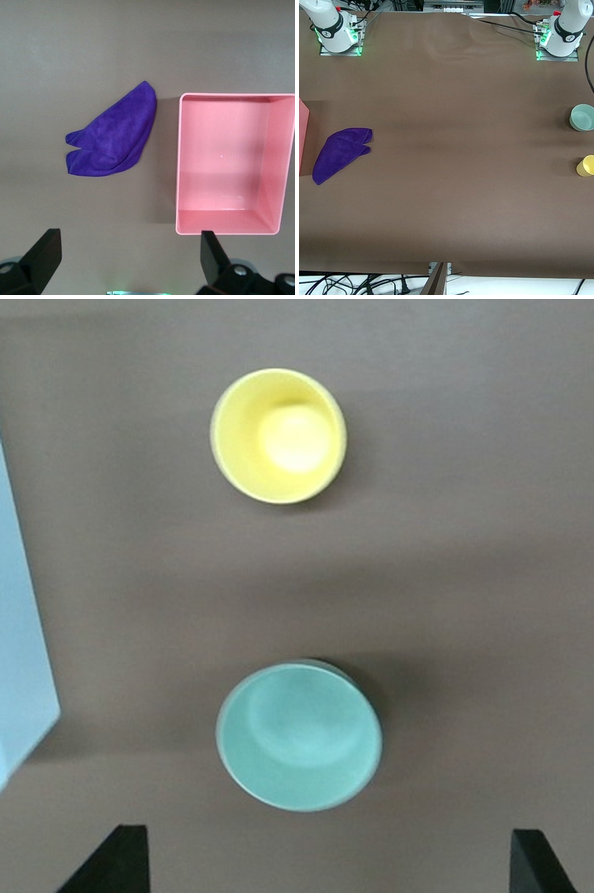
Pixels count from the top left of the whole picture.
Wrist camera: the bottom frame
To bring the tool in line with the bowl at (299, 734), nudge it left.
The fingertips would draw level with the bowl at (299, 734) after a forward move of 30.9 cm.
